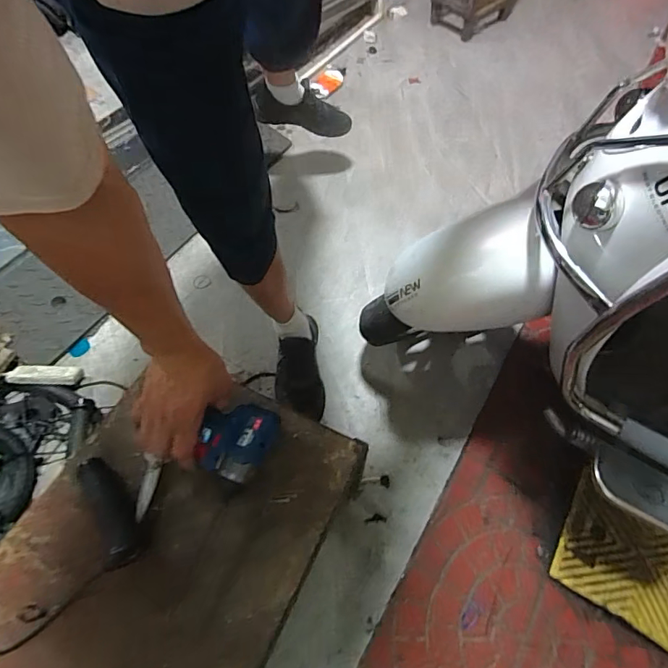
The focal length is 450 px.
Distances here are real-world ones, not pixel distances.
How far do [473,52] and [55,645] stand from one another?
7.014 ft

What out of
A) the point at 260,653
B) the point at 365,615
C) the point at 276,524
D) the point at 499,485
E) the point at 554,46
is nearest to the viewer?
the point at 260,653

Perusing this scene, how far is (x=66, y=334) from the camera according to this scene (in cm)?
114.3

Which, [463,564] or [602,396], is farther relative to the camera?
[463,564]

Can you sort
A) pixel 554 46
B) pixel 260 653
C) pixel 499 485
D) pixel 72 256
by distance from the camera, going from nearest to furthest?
pixel 72 256 → pixel 260 653 → pixel 499 485 → pixel 554 46

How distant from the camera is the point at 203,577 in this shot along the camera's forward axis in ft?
1.834

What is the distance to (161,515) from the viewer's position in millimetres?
591

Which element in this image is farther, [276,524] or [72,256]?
[276,524]

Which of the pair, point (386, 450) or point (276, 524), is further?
point (386, 450)

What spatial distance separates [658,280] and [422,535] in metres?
0.673

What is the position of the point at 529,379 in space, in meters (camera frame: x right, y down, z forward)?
(0.464, 0.105, 1.028)

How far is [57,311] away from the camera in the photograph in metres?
1.146

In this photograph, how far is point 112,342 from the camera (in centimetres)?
113.5

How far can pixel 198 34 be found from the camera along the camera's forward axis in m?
0.534

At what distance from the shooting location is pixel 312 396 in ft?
3.211

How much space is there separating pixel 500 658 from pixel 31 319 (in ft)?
4.025

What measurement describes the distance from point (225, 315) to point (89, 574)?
671 mm

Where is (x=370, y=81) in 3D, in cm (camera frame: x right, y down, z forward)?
(14.4, -97.5, 165.0)

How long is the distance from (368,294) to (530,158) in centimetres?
76.7

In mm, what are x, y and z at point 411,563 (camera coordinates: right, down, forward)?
(155, 440, 890)

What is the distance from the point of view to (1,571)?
58.1 cm

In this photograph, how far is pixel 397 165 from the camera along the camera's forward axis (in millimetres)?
1419

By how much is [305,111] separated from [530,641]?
131.8cm
